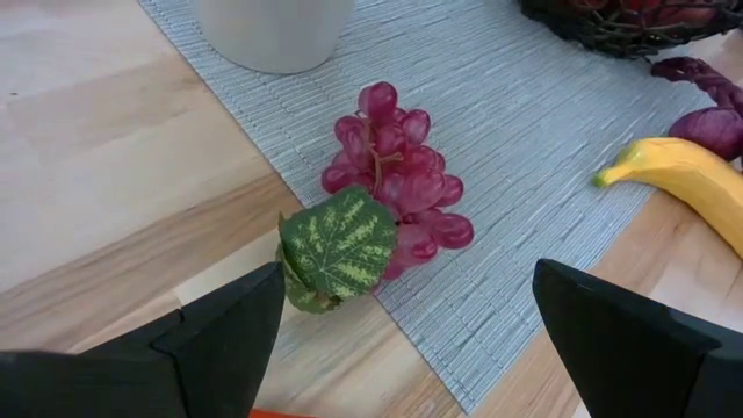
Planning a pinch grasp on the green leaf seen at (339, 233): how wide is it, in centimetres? 4.5cm
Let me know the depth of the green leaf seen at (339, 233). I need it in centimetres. 15.4cm
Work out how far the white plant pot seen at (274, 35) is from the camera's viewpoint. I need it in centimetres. 21.5cm
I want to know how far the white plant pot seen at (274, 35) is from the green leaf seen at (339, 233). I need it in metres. 0.134m
